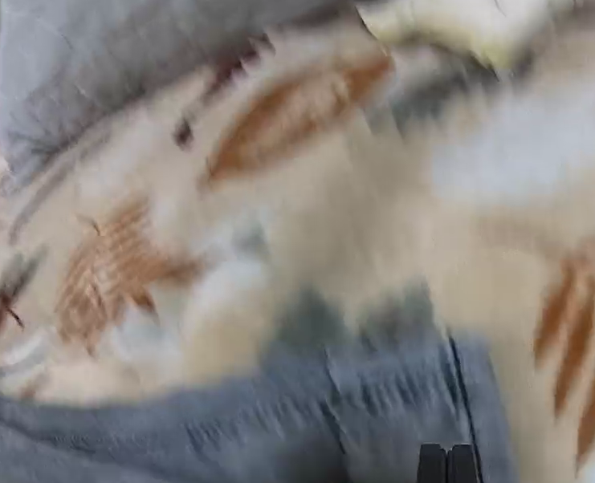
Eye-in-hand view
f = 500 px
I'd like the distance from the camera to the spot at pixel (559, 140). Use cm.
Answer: 24.6 centimetres
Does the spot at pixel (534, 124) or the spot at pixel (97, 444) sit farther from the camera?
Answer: the spot at pixel (534, 124)
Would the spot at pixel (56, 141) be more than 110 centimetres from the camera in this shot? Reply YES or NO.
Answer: NO
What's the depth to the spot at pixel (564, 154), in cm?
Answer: 23.7 centimetres
